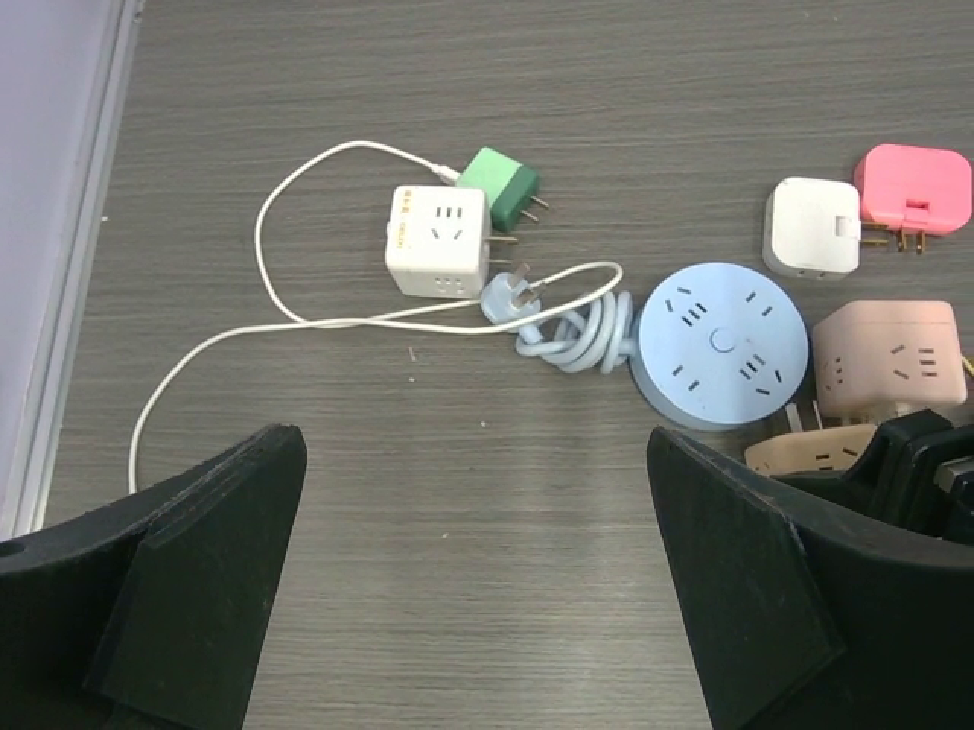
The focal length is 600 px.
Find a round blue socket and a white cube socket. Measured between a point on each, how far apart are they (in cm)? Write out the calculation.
Round blue socket: at (719, 361), depth ≈ 34.8 cm
White cube socket: at (813, 224), depth ≈ 38.0 cm
Offset in the image plane ≈ 11.5 cm
Depth offset = 38.0 − 34.8 = 3.2 cm
Straight-line distance = √(offset in the image plane² + depth offset²) = √(11.5² + 3.2²) = 11.9 cm
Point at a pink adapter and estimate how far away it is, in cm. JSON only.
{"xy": [915, 189], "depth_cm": 38.0}
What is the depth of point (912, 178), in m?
0.381
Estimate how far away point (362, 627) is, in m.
0.356
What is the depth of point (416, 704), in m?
0.343
